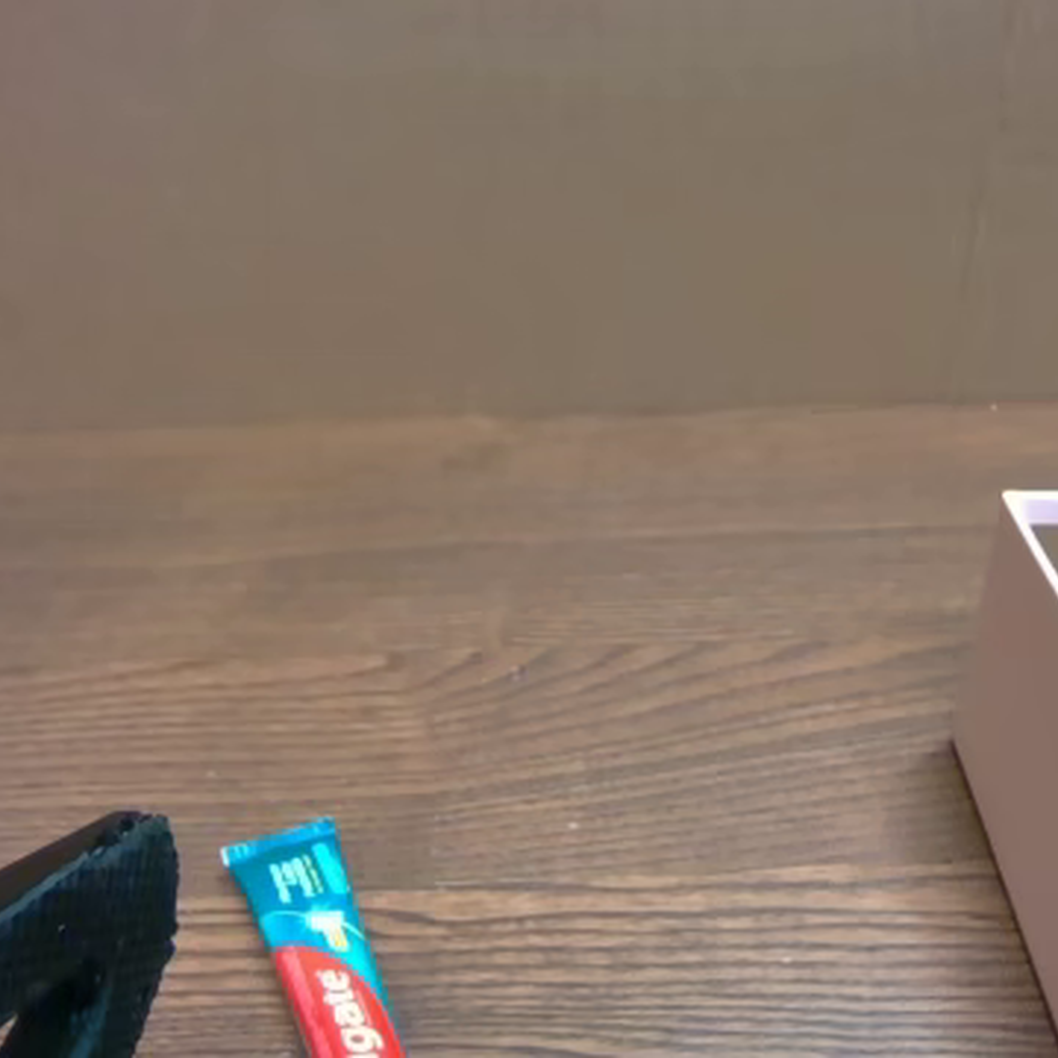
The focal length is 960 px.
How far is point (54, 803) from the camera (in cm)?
32.8
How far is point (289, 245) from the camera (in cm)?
54.3
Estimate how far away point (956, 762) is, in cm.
33.8
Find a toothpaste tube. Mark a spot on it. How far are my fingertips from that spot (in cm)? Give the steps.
Where the fingertips would meet: pixel (615, 868), depth ~ 9.5 cm
Toothpaste tube: pixel (286, 865), depth ~ 29.1 cm
Forward = object depth - fingertip depth = 29.1 - 9.5 = 19.6 cm
Right of the fingertips ~ -10.3 cm
Down from the fingertips ~ 6.9 cm
Straight-line distance = sqrt(forward**2 + right**2 + down**2) = sqrt(19.6**2 + (-10.3)**2 + 6.9**2) = 23.2 cm
